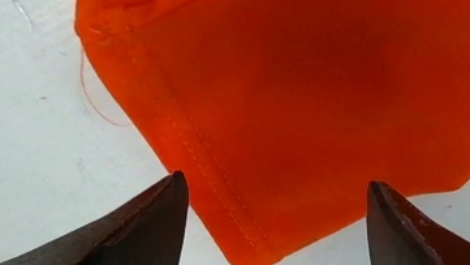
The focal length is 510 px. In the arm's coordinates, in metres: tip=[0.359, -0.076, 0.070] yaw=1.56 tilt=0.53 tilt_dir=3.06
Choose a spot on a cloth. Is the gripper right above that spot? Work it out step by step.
Cloth: pixel (331, 3)
Spot straight below the gripper: (276, 132)
Offset right in the image: about 0.019 m
Offset up in the image: about 0.048 m
Image right, in the arm's axes = (cos(yaw), sin(yaw)) = (cos(1.56), sin(1.56)) = (0.011, 1.000)
Image up, in the arm's axes = (-sin(yaw), cos(yaw)) = (-1.000, 0.011)
Move = offset right * image right + offset up * image up = 0.019 * (0.011, 1.000) + 0.048 * (-1.000, 0.011) = (-0.048, 0.020) m
Goal = tip + move = (0.359, -0.076) + (-0.048, 0.020) = (0.311, -0.056) m
Distance to move = sqrt((-0.048)^2 + 0.020^2) = 0.052 m
Lined up (within 0.02 m)? 0.052 >= 0.02, so no
